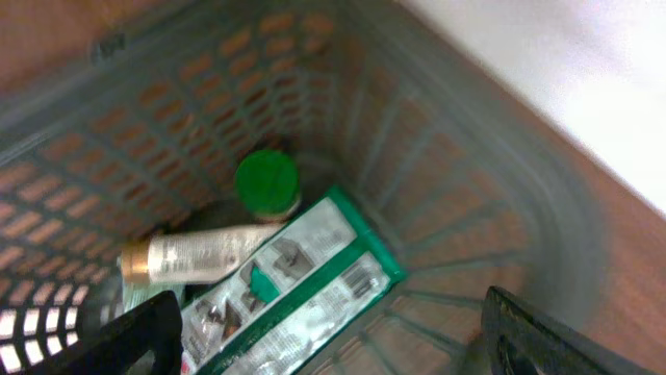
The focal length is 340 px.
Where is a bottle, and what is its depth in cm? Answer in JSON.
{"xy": [269, 182], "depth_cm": 36.4}
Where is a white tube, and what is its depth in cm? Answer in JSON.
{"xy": [198, 255], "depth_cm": 36.5}
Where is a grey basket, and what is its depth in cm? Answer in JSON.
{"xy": [469, 208], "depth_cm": 25.1}
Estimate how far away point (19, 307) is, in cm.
31.5
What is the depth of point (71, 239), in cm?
30.9
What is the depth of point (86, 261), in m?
0.350
